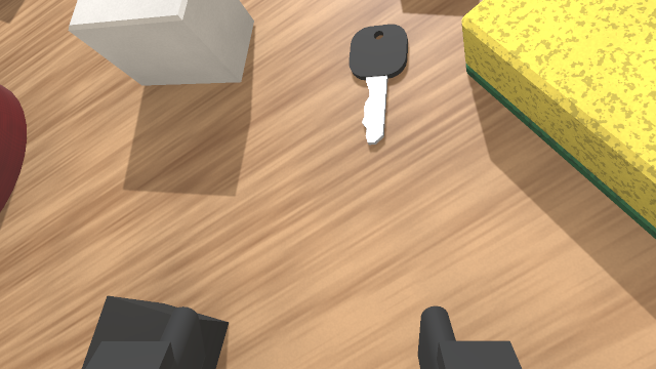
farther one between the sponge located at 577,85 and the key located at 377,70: the key
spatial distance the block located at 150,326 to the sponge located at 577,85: 147 millimeters
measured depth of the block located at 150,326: 154 millimeters
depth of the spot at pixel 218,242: 191 millimeters
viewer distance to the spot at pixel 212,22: 189 millimeters
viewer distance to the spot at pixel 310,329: 169 millimeters
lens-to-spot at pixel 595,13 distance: 138 millimeters
